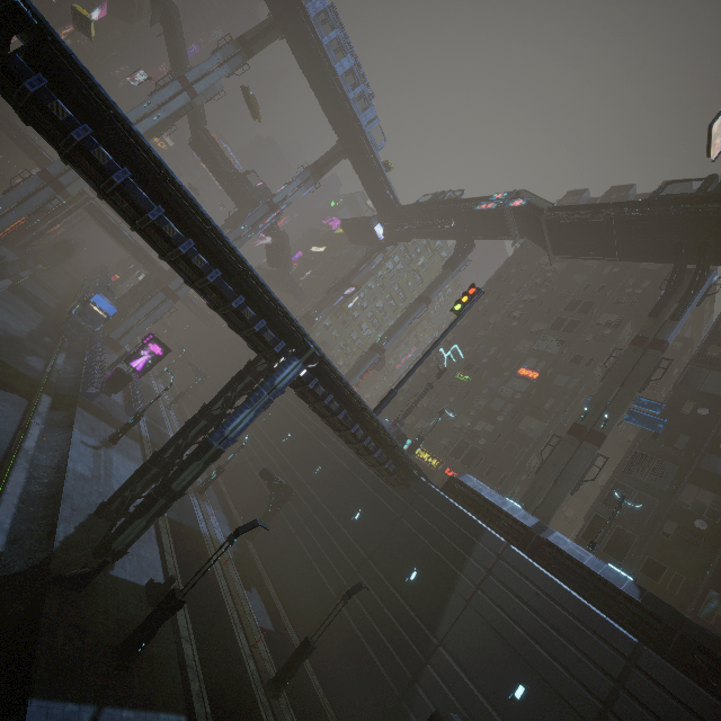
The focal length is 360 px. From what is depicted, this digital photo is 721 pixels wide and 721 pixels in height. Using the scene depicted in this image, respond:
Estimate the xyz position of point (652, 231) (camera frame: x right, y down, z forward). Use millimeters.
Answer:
(22985, -10142, 28344)

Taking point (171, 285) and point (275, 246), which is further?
point (275, 246)

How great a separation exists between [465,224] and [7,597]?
161ft

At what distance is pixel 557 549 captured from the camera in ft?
59.9

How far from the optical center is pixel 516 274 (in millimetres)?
49219

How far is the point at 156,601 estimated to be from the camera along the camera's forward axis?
47.1 ft

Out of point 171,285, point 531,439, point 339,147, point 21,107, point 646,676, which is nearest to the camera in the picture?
point 21,107

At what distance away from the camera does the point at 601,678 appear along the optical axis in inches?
558

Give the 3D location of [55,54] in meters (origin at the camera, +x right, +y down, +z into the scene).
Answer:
(-9.21, -9.24, 10.89)

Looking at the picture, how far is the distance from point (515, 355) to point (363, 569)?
29602 millimetres

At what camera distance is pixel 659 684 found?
1339 centimetres

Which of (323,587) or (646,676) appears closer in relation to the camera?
(646,676)

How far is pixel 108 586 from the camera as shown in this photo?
44.4 ft

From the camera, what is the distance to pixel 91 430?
22719 millimetres

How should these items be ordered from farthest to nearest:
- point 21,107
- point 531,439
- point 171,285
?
point 171,285
point 531,439
point 21,107

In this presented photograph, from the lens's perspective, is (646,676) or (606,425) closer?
(646,676)

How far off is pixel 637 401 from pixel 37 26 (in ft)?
115

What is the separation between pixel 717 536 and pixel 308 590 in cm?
2661

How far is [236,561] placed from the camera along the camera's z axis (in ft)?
76.3

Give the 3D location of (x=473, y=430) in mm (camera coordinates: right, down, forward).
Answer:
(11306, 7031, 36000)

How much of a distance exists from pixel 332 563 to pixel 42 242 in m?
88.4

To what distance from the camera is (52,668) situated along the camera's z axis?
9711mm

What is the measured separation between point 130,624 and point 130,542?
9.72ft
